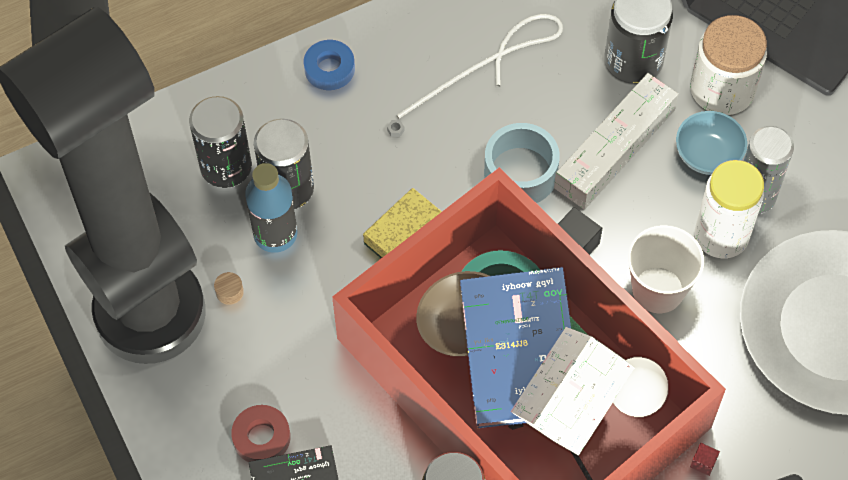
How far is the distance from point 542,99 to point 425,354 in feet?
1.285

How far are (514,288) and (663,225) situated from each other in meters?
0.207

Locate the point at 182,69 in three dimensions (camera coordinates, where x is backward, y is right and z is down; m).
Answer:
(-3.147, -0.419, -0.296)

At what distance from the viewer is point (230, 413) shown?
84.95 inches

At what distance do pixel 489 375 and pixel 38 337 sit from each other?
109.6 centimetres

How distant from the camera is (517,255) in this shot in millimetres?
2194

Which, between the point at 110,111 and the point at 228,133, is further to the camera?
the point at 228,133

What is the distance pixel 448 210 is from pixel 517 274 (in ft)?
0.375

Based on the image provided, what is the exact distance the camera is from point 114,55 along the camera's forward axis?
169.7 cm

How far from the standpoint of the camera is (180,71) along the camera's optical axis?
3.145 meters

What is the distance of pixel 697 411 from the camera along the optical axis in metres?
2.026

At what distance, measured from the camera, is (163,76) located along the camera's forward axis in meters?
3.140

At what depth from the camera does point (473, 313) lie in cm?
209.9

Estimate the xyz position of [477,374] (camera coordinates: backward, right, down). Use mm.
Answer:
(-2070, 61, 153)

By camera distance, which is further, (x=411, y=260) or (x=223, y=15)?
(x=223, y=15)

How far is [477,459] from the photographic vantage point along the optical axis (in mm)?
2028

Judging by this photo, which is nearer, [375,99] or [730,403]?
[730,403]

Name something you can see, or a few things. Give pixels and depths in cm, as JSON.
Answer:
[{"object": "can", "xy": [287, 156], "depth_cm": 217.7}, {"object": "ball", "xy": [642, 389], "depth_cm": 201.8}]
